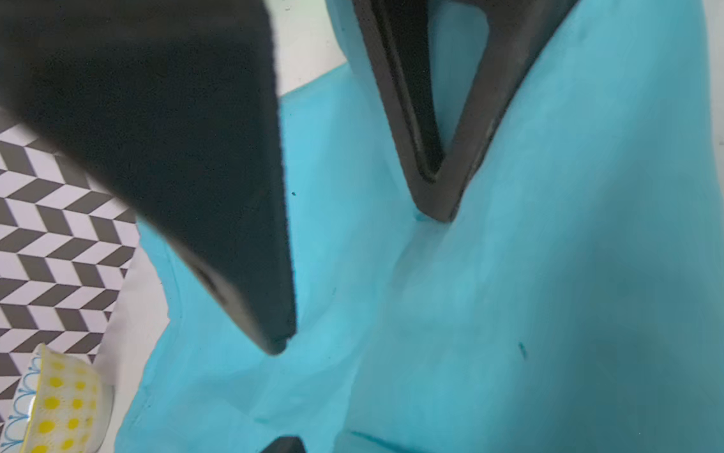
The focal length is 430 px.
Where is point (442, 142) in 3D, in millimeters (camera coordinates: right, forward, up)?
(23, 116, 22)

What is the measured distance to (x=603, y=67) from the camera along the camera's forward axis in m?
0.07

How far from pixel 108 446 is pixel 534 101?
0.45 meters

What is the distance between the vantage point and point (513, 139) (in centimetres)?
7.6

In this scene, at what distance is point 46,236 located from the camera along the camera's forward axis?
0.54 meters

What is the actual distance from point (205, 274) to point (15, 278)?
561 mm

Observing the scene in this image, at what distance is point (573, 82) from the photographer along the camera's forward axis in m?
0.07

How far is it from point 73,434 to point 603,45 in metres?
0.48

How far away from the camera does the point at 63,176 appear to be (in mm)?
524

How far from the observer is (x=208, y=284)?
0.07 meters

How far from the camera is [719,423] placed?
0.06 meters

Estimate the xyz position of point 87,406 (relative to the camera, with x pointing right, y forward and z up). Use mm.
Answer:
(-213, 435, -134)

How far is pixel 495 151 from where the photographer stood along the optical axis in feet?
0.26

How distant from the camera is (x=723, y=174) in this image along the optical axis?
83 millimetres

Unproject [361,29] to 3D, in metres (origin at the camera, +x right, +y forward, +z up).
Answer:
(0.001, 0.111, 0.048)
